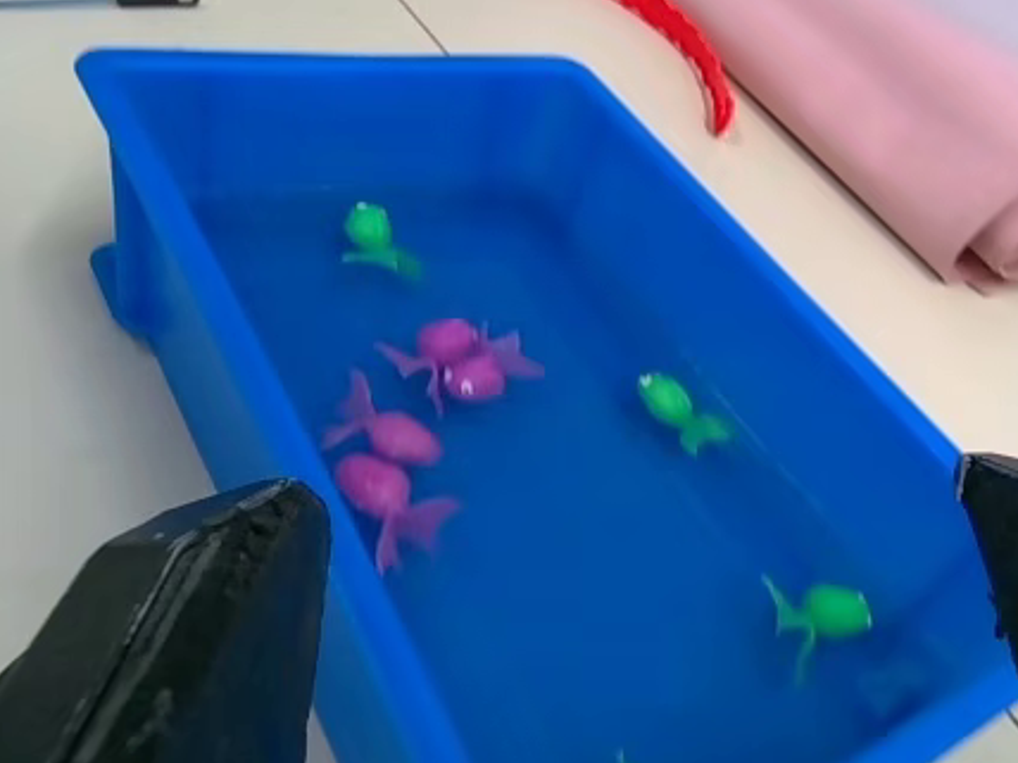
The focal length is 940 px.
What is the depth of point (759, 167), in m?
0.588
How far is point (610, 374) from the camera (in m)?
0.366
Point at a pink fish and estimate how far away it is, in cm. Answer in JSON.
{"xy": [379, 490], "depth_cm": 27.8}
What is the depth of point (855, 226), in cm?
57.5
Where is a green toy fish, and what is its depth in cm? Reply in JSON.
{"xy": [369, 229], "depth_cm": 35.4}
